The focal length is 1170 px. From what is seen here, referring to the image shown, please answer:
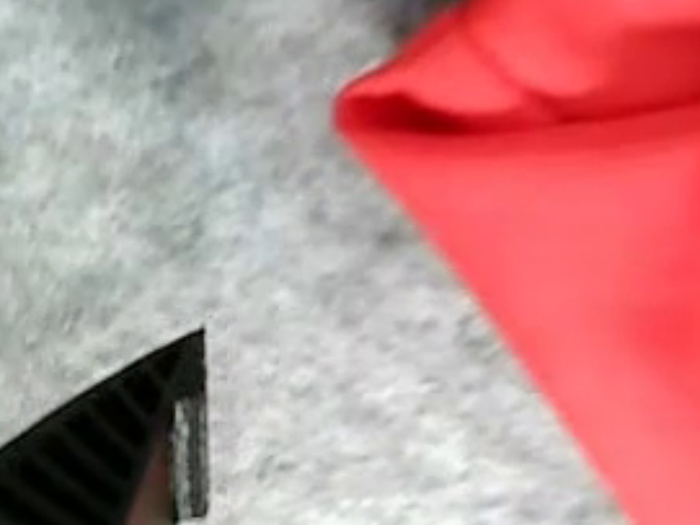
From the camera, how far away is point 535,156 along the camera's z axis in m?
0.117

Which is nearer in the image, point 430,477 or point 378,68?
point 378,68

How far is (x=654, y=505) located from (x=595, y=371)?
0.076 feet

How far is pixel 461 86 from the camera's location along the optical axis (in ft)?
0.375

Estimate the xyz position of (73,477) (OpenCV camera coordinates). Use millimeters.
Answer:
(-25, 20, 107)

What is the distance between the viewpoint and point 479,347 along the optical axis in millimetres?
142

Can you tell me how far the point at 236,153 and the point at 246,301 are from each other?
21mm

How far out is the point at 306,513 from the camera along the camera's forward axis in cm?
16.7

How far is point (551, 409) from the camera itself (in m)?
0.149

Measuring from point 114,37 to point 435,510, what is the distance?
8.1cm

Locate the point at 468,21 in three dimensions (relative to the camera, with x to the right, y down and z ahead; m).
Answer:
(0.011, -0.022, 0.110)

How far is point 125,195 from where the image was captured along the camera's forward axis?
13.1cm

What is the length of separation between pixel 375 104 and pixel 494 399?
4.7 cm

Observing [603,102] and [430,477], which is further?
[430,477]

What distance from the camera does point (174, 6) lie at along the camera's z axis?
115 mm

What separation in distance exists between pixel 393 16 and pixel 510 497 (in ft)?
0.240

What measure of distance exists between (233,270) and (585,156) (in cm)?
4.3

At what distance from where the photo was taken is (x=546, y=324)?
0.430ft

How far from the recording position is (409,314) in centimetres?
14.0

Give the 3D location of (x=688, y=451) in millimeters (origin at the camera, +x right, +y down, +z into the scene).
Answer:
(39, 22, 142)
